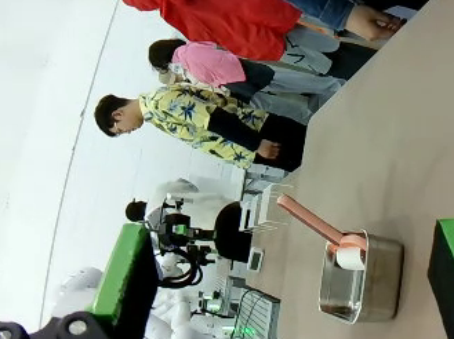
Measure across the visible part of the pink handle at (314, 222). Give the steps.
True span ≈ 10.7 cm
Edge pixels: (278, 197), (340, 240)
Apparent span = sqrt((340 - 278)^2 + (240 - 197)^2) = 75 px
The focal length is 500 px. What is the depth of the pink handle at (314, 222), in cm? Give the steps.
Distance from the camera = focal length * true span / apparent span = 500 * 10.7 / 75 = 71.3 cm
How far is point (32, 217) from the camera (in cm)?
403.2
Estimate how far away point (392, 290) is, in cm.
60.5
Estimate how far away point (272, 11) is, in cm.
241.5
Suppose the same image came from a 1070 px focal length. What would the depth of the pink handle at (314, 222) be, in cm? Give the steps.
Distance from the camera = focal length * true span / apparent span = 1070 * 10.7 / 75 = 152.7 cm
